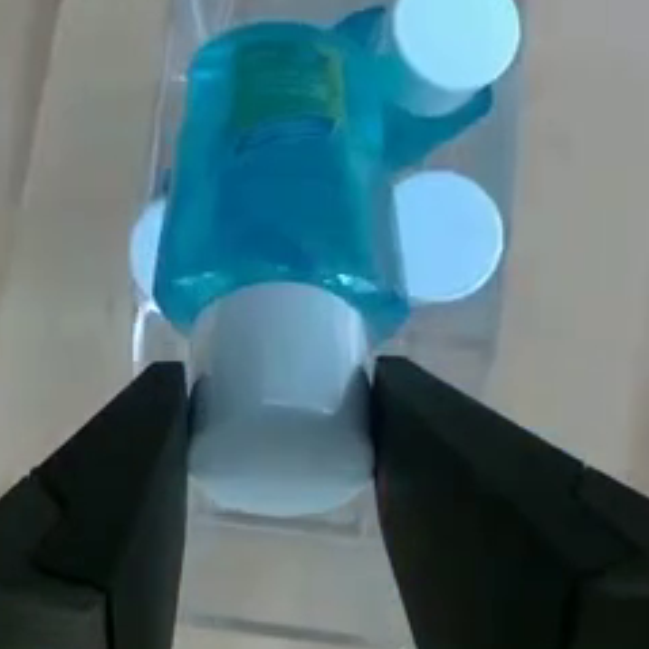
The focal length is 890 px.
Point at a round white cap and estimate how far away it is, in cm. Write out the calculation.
Position in the image: (446, 210)
Endpoints: (444, 172), (458, 299)
Size in the image = √((458 − 444)² + (299 − 172)²) = 128 px
True size ≈ 2.2 cm
Distance = focal length × true size / size in the image = 890 × 2.2 / 128 = 15.3 cm
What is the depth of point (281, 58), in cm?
14.3
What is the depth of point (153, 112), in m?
0.251
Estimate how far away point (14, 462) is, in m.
0.245
